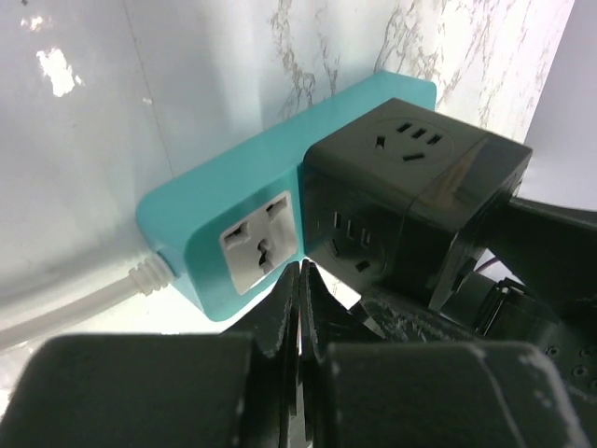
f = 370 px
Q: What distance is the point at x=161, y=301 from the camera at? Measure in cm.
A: Looks like 15.7 cm.
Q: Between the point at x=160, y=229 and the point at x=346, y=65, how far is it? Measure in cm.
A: It's about 12.0 cm.
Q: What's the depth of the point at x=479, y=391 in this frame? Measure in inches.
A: It's about 1.2 in away.
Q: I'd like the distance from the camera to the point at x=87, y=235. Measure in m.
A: The camera is 0.122 m from the point at x=87, y=235.
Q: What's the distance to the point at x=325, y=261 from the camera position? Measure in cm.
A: About 16.1 cm.
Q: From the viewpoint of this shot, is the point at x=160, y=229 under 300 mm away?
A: Yes
